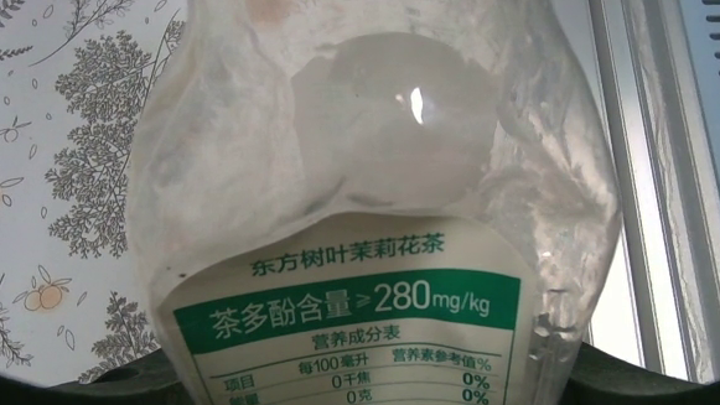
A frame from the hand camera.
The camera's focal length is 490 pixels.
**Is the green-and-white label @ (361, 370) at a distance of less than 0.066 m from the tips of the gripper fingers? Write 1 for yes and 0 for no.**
0

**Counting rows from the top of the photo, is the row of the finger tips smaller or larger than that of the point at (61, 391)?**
smaller

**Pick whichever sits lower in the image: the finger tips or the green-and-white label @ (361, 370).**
the green-and-white label @ (361, 370)

